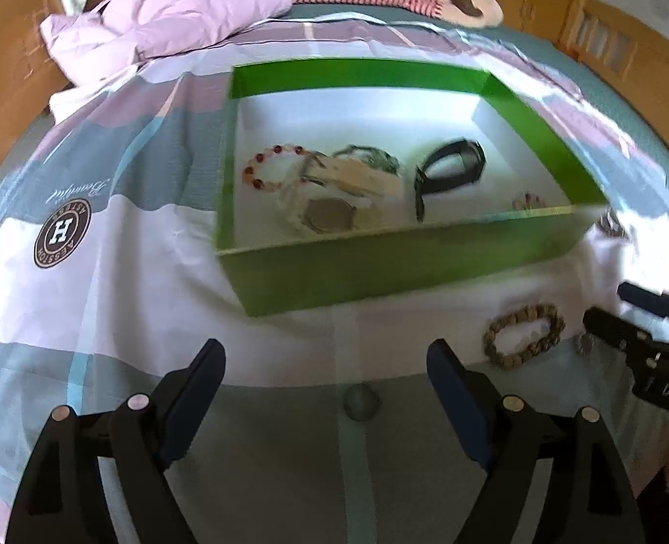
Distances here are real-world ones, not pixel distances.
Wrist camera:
Point <188, 293> lies at a distance from point <480, 380> of about 17.0 centimeters.
Point <464, 315> lies at a distance from point <554, 243> of about 9.2 centimeters.
Point <517, 277> lies at a distance from point <319, 390> of about 16.3 centimeters.
The distance between the camera and point <188, 293> comes out to 17.6 centimeters.
Of point <555, 412> and point <554, 243>, the one with the larger depth is point <554, 243>.
The estimated depth of point <480, 380> from the camera is 8.3 centimeters.
From the viewpoint of this photo, point <464, 315> is 18.1 centimeters away.
